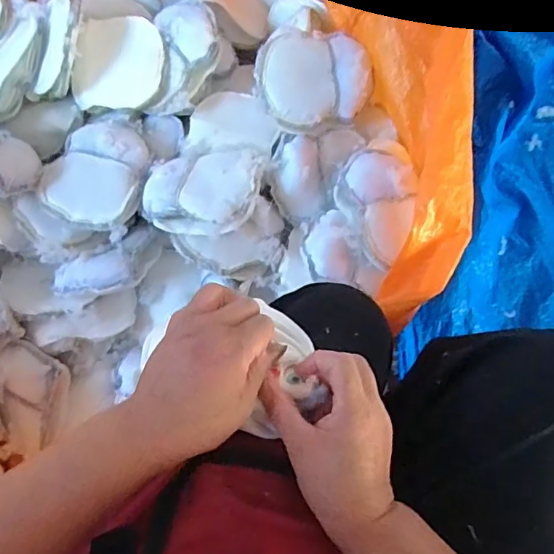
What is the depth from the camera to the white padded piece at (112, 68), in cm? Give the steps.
Edge pixels: (117, 17), (117, 109)
True size across the view ≈ 14.3 cm
Size in the image = 109 - 17 = 92 px
Focal length ≈ 510 px
Distance from the camera = focal length × true size / size in the image = 510 × 14.3 / 92 = 79.3 cm
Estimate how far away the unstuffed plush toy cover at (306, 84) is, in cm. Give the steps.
Edge pixels: (254, 76), (371, 76)
True size across the view ≈ 17.6 cm
Size in the image = 371 - 254 = 117 px
Distance from the camera = focal length × true size / size in the image = 510 × 17.6 / 117 = 76.7 cm
